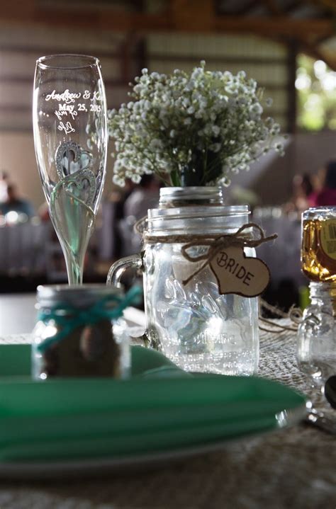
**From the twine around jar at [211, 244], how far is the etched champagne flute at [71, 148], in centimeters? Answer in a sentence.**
distance from the twine around jar at [211, 244] to the etched champagne flute at [71, 148] is roughly 15.7 cm

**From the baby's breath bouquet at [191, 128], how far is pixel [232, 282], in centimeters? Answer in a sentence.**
distance from the baby's breath bouquet at [191, 128] to pixel [232, 282] is roughly 14.5 cm

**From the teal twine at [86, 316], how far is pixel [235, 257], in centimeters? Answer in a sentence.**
distance from the teal twine at [86, 316] to pixel [235, 257] is roughly 20.0 cm

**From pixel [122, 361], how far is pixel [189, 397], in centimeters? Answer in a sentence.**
distance from pixel [122, 361] to pixel [189, 397] is roughly 6.0 cm

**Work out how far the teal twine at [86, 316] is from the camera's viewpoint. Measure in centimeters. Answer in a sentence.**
The teal twine at [86, 316] appears at a camera distance of 62.6 cm.

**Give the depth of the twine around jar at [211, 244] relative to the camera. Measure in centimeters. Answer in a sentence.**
The twine around jar at [211, 244] is at a depth of 79.3 cm.

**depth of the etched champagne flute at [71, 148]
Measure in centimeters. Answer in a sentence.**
From the lens, the etched champagne flute at [71, 148] is about 87.4 cm away.

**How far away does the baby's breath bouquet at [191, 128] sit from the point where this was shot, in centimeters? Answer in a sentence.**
The camera sees the baby's breath bouquet at [191, 128] at a depth of 86.7 cm.

